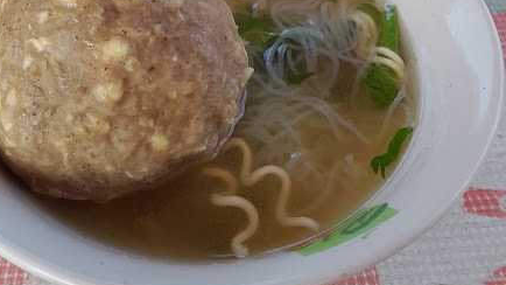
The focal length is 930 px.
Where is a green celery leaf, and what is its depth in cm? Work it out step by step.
Pixel: (391, 151)
Endpoints: (376, 172), (410, 126)
Size in the image = sqrt((410 - 376)**2 + (172 - 126)**2) = 57 px
Actual size ~ 2.0 cm
Depth = focal length * actual size / size in the image = 930 * 2.0 / 57 = 32.6 cm
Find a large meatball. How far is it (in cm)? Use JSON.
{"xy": [106, 64], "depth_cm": 27.8}
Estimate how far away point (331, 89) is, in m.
0.363
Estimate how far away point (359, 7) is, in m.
0.382
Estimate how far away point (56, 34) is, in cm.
28.1
